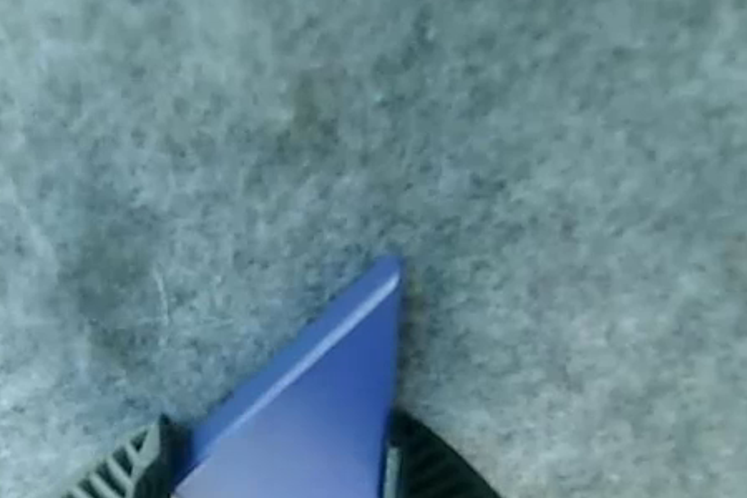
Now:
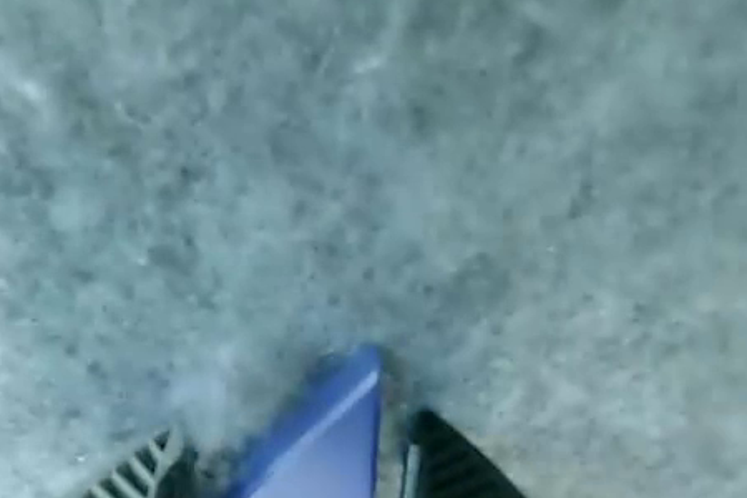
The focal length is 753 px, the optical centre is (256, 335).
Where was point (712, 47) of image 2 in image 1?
out of view
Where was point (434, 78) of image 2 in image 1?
out of view
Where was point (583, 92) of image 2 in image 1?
out of view
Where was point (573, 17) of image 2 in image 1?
out of view
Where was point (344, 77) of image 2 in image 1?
out of view
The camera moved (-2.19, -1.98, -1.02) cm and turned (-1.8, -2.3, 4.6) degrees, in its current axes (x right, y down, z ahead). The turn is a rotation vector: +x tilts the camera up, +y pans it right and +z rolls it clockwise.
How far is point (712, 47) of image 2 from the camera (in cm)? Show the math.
Same point in image 1: out of view, so can't triangulate
Depth: about 8.8 cm
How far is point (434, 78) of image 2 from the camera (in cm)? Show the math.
Same point in image 1: out of view, so can't triangulate
Depth: about 8.5 cm
